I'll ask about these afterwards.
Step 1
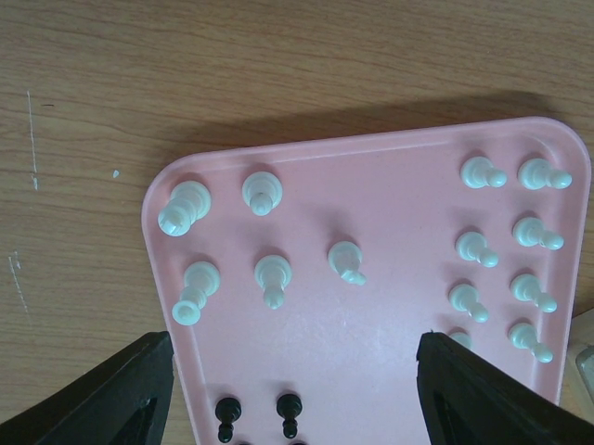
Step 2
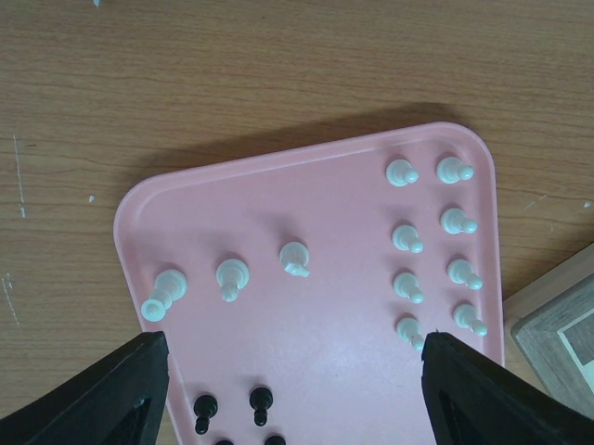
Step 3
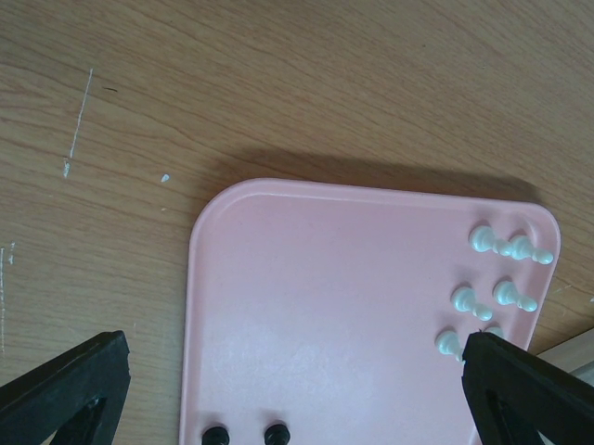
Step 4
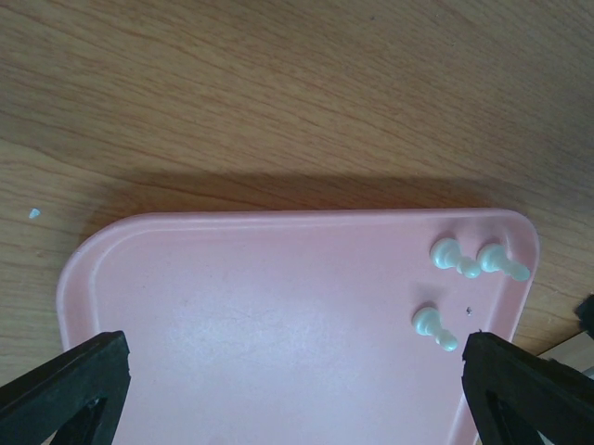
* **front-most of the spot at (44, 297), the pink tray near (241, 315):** The spot at (44, 297)
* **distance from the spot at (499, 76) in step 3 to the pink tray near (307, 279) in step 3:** 6.0 inches
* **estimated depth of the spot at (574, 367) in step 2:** 9.0 inches
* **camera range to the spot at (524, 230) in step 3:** 8.9 inches
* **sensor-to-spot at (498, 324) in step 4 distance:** 8.3 inches
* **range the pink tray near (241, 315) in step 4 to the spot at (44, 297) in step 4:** 3.0 inches
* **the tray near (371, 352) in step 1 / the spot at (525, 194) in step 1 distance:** 4.8 inches
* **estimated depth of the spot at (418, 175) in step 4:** 6.5 inches
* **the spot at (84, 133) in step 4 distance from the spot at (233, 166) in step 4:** 2.0 inches
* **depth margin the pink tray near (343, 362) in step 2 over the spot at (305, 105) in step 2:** 1.4 inches
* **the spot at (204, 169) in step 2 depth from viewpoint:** 7.9 inches
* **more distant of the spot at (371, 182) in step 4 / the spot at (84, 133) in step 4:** The spot at (371, 182) in step 4
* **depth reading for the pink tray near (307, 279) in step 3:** 7.7 inches
